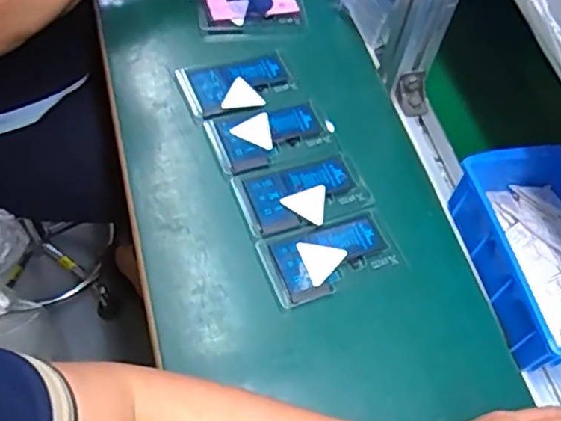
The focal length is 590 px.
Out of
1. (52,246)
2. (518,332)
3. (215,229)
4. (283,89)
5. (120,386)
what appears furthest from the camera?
(52,246)

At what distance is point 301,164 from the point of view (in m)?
0.594

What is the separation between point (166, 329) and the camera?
1.616 ft

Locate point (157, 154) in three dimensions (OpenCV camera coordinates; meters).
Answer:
(-0.120, -0.055, 0.588)

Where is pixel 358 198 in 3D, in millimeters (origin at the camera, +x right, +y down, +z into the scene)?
(76, -11, 573)

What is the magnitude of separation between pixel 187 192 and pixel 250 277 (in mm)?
107

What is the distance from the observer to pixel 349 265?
1.745ft

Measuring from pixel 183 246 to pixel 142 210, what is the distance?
2.27 inches

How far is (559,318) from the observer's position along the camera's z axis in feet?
1.653

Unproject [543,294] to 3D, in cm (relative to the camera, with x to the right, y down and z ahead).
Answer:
(23.3, 7.5, 51.3)

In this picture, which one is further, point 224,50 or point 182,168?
point 224,50

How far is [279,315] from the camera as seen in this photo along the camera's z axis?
0.506 metres

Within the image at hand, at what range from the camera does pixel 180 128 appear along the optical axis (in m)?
0.607

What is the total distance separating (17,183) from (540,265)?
64.7 centimetres

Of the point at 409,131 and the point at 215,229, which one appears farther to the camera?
the point at 409,131

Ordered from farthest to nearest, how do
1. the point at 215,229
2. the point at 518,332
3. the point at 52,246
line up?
the point at 52,246
the point at 215,229
the point at 518,332

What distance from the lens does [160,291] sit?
1.690 ft

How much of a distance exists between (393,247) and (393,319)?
2.81 inches

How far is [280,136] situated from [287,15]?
177 millimetres

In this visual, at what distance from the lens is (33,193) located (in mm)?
809

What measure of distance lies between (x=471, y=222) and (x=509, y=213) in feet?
0.140

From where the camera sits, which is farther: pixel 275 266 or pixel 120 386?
pixel 275 266

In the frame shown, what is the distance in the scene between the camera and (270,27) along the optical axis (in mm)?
691
